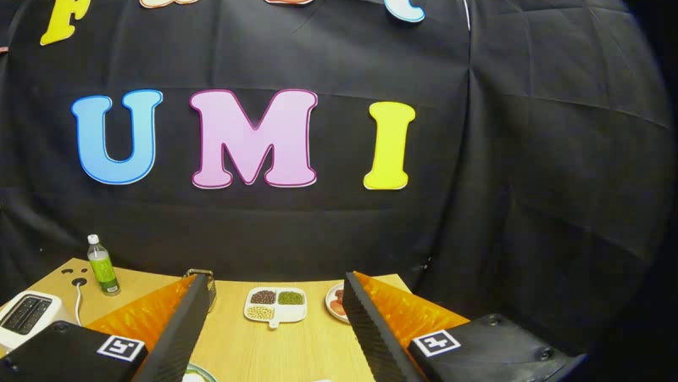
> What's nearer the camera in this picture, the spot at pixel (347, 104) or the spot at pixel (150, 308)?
the spot at pixel (150, 308)
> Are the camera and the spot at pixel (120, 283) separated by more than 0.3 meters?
yes
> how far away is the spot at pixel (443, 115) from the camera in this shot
0.933 meters
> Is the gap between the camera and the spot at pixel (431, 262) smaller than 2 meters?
yes
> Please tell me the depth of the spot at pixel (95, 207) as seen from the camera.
0.642 meters
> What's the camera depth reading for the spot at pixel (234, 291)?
0.719 meters
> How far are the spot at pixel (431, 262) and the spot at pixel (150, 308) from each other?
1.092 meters
